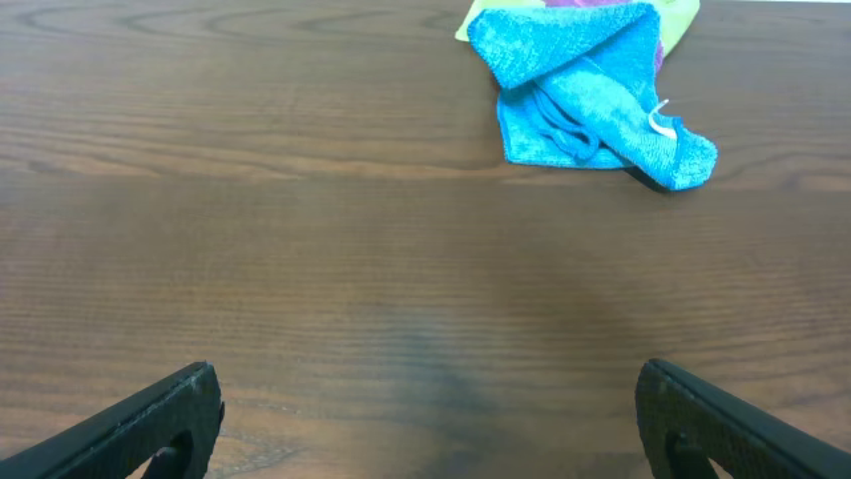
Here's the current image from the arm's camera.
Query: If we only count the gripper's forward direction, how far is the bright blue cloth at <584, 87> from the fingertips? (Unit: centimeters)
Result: about 27.2 cm
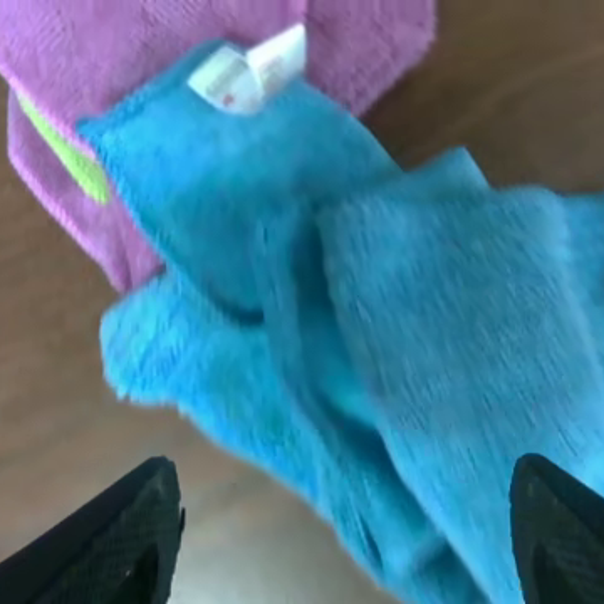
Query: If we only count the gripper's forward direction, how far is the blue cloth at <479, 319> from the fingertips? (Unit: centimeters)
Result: about 7.0 cm
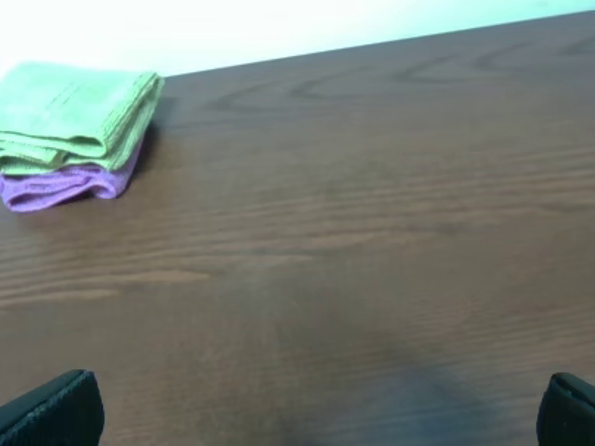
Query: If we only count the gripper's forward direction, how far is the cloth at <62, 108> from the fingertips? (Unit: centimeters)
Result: about 32.8 cm
